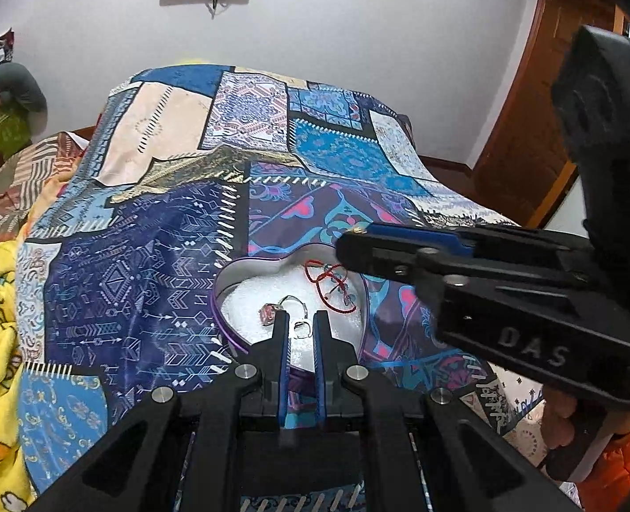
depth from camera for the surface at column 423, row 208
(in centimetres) 31.5 centimetres
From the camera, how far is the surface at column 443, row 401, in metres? 0.064 metres
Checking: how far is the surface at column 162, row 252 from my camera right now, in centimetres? 17.5 centimetres
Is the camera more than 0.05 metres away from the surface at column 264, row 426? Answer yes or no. Yes
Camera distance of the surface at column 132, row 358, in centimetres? 13.2 centimetres
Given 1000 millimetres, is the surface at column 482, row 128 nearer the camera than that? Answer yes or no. No
